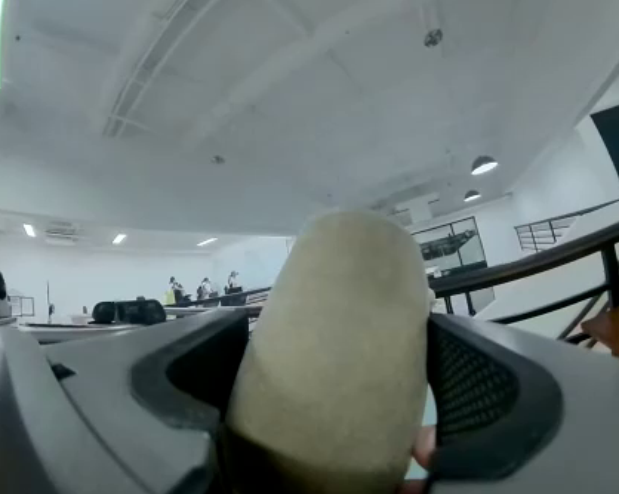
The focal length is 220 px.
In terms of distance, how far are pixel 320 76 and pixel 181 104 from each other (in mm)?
1839

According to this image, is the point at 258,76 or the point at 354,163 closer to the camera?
the point at 258,76

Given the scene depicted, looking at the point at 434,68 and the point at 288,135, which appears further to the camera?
the point at 288,135

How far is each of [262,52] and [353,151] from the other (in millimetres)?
2331

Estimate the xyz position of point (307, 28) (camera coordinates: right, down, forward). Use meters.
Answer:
(-0.099, -2.211, 1.644)

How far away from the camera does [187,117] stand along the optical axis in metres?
2.590

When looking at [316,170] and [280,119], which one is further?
[316,170]

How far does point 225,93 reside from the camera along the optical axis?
7.713ft

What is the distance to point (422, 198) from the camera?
18.339 feet

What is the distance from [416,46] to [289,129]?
2121 millimetres

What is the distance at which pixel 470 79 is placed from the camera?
6.702 feet

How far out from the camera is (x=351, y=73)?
2.191 metres

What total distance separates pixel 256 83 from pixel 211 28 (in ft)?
2.811

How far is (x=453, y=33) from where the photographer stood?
1471 millimetres

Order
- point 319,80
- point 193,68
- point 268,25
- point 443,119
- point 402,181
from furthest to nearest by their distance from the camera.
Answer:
point 402,181 → point 443,119 → point 319,80 → point 193,68 → point 268,25

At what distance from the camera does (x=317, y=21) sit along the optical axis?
5.121 ft

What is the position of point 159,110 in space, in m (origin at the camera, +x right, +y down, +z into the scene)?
(-2.056, -1.698, 2.364)

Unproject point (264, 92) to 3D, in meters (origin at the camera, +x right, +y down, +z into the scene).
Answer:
(-0.633, -1.937, 2.426)

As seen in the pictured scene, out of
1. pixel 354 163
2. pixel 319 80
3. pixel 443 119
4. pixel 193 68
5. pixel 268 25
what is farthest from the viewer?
pixel 354 163

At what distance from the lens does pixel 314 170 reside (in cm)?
426.1

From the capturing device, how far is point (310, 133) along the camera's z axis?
3.240 m

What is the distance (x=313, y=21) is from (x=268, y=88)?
3.258 feet

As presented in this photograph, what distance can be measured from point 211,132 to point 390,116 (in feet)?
9.020
